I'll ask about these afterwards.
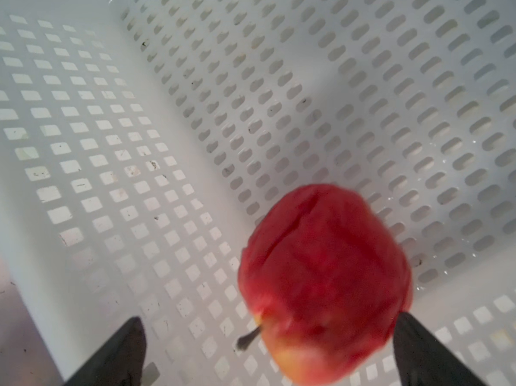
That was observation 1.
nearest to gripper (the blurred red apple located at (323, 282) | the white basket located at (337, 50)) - the blurred red apple
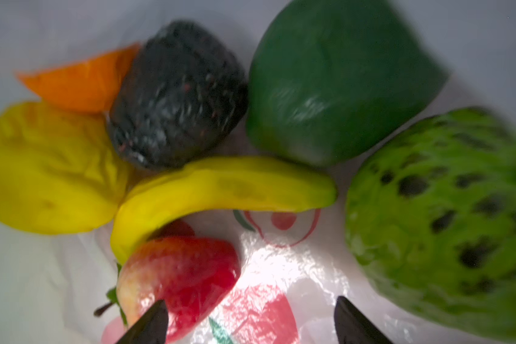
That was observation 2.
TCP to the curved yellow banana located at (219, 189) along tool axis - 31 mm
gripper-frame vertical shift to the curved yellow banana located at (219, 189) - up 40 mm
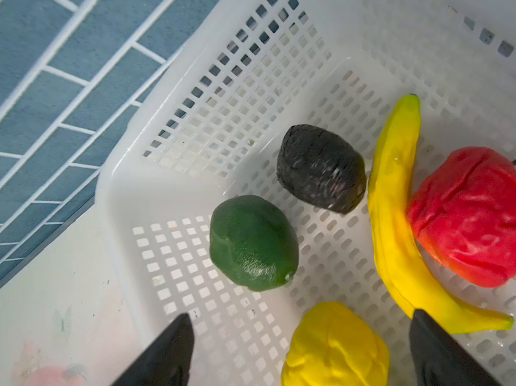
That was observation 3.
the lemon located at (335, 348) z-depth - 164 mm
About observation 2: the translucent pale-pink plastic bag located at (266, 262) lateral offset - right 15 mm
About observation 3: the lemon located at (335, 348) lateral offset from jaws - right 25 mm
